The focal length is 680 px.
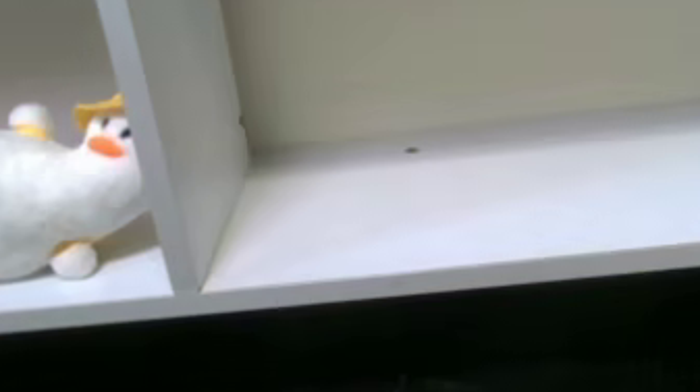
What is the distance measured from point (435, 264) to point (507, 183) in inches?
3.88

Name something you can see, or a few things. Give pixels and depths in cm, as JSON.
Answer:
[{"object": "white duck plush", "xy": [34, 198], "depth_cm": 32.7}]

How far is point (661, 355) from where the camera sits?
0.365m

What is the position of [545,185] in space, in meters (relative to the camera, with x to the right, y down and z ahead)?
(0.108, -0.005, 0.379)

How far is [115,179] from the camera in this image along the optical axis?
0.330 metres

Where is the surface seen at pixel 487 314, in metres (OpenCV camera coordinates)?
(0.086, 0.075, 0.423)

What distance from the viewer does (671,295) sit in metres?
0.416

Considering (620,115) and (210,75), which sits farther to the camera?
(620,115)

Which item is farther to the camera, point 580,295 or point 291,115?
point 291,115

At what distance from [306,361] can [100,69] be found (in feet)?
0.719

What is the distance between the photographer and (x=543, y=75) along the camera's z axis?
458mm

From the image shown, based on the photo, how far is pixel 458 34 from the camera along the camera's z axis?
1.472 feet

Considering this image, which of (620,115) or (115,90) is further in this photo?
(620,115)

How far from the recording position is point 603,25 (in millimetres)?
446

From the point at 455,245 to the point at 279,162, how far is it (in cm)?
16.8

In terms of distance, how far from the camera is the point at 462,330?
41.0 cm

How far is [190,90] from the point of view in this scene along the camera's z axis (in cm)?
34.6

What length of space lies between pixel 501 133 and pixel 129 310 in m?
0.264
